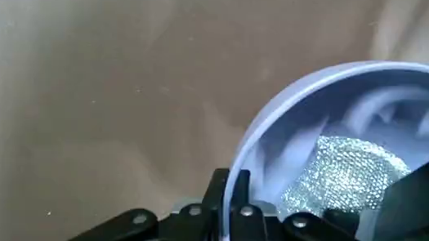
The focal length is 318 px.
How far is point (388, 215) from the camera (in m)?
0.158
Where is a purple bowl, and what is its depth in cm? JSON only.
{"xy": [370, 88], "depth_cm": 15.2}
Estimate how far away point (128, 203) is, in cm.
19.2
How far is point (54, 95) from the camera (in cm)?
16.7
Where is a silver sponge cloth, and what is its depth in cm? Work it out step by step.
Location: (346, 172)
Edge pixels: (343, 211), (345, 137)
Size in the image = √((345 - 343)² + (211 - 137)²) = 74 px
Physical size ≈ 4.2 cm
Distance = focal length · physical size / size in the image = 318 · 4.2 / 74 = 18.0 cm
